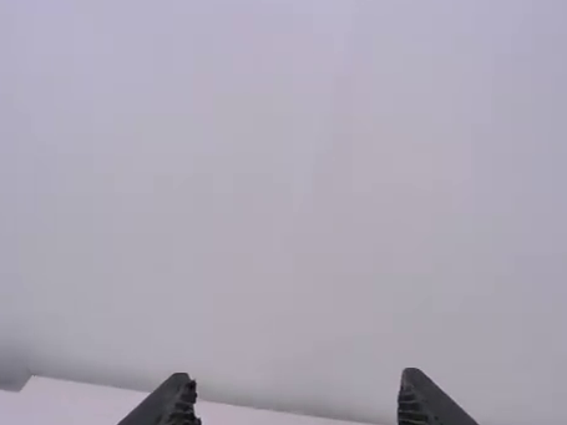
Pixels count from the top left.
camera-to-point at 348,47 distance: 51.5 centimetres.
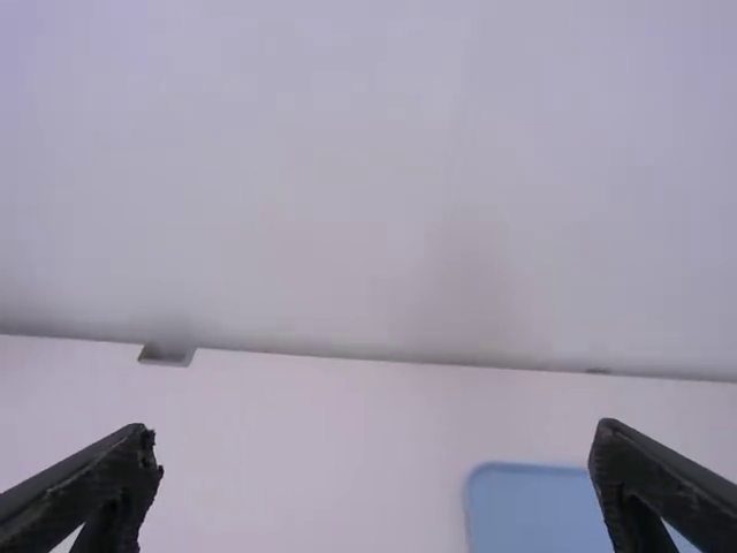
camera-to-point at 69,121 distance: 42.7 centimetres.
